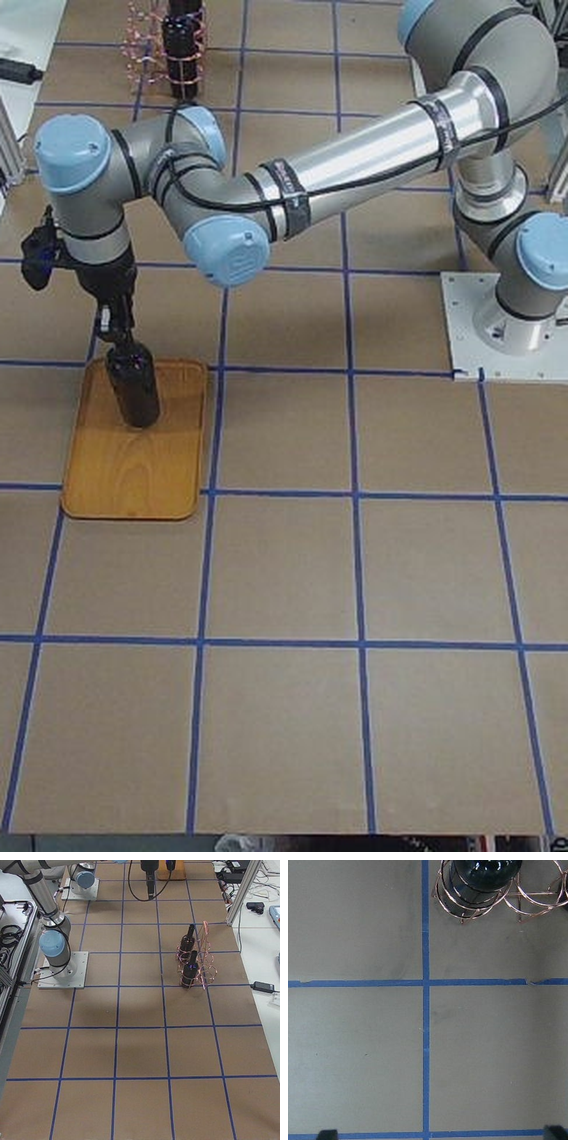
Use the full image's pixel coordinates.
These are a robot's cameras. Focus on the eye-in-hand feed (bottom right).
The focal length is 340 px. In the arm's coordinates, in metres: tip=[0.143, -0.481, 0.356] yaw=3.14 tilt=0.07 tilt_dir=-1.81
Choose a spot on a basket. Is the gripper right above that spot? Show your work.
Basket: pixel (529, 899)
Going straight down, the gripper lands at: (418, 1043)
Error right in the image ≈ 0.157 m
Error up in the image ≈ 0.203 m
Image right, in the arm's axes = (cos(yaw), sin(yaw)) = (cos(3.14), sin(3.14)) = (-1.000, 0.002)
Image up, in the arm's axes = (-sin(yaw), cos(yaw)) = (-0.002, -1.000)
Move = error right * image right + error up * image up = 0.157 * (-1.000, 0.002) + 0.203 * (-0.002, -1.000) = (-0.157, -0.203) m
Target = tip + move = (0.143, -0.481) + (-0.157, -0.203) = (-0.014, -0.684) m
Distance to move = sqrt((-0.157)^2 + (-0.203)^2) = 0.257 m
Lined up (within 0.02 m)? 0.257 >= 0.02, so no
